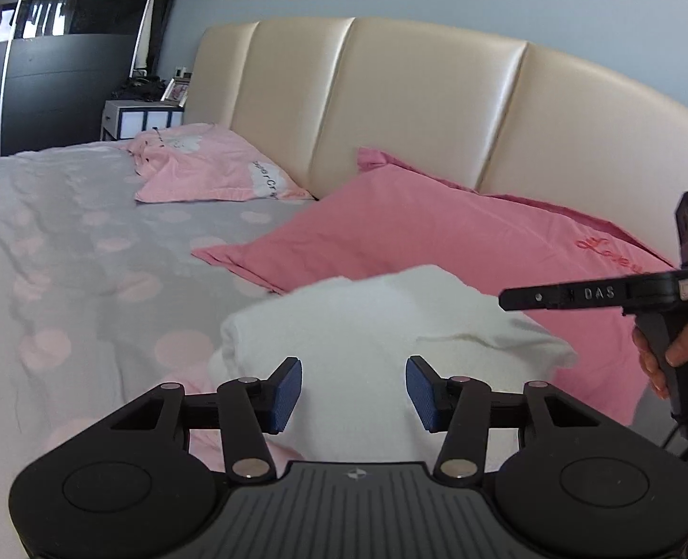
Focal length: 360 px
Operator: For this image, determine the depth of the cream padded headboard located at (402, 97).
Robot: 28.0 inches
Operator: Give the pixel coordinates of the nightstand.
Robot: (136, 123)
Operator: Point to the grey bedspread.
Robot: (69, 248)
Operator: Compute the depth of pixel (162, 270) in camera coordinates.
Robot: 19.8 inches
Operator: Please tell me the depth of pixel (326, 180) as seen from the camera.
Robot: 36.1 inches
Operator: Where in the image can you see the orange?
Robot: not in the image
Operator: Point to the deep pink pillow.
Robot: (425, 234)
